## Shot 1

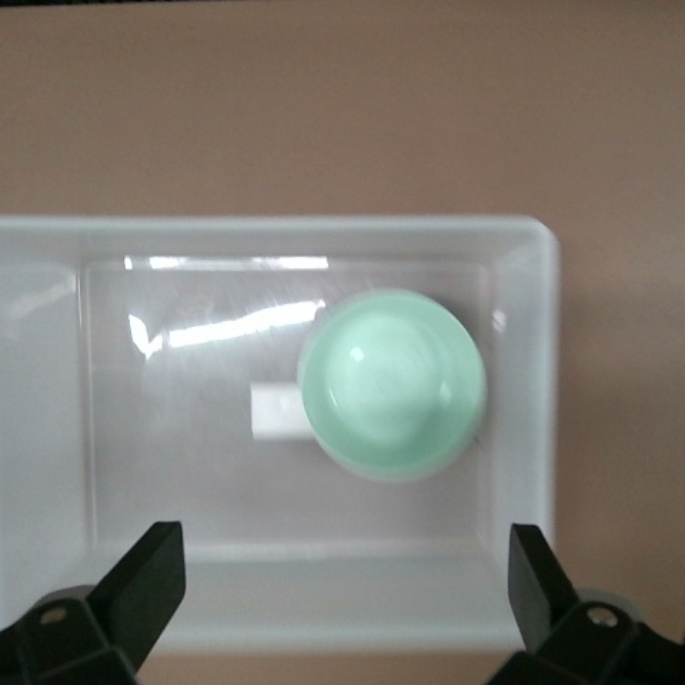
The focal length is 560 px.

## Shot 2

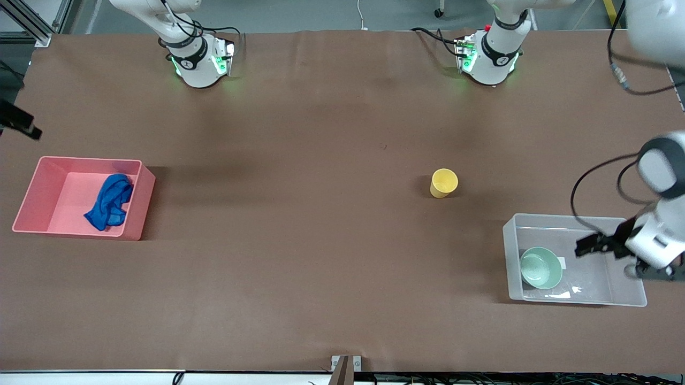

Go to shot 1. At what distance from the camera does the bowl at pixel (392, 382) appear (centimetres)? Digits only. 39.8
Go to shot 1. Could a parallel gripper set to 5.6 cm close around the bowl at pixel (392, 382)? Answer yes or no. no
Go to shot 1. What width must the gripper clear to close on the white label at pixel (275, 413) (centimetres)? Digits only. 3.7
